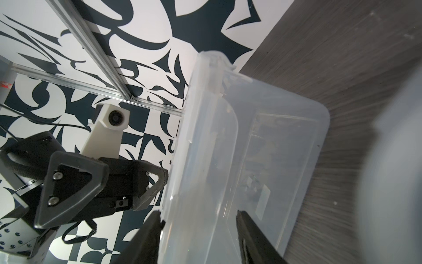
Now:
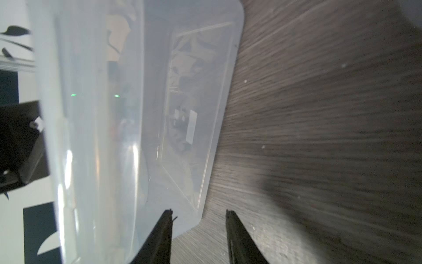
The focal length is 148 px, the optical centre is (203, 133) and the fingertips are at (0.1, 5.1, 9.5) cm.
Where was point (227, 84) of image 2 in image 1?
[306, 178]
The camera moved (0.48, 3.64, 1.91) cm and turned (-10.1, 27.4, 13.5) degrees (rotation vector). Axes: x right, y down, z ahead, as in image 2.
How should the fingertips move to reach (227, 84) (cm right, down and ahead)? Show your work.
Same point in image 1: (306, 178)
Lens distortion: small, but non-square pixels can throw off triangulation
Depth by eye ≈ 12.4 cm
Right of the camera ≈ 2.0 cm
Down from the camera ≈ -3.8 cm
From the fingertips = (right, down, depth) - fingertips = (2.0, -3.8, 12.4) - (0.1, 5.1, 9.5) = (1.9, -8.9, 2.9) cm
Between the fingers? no
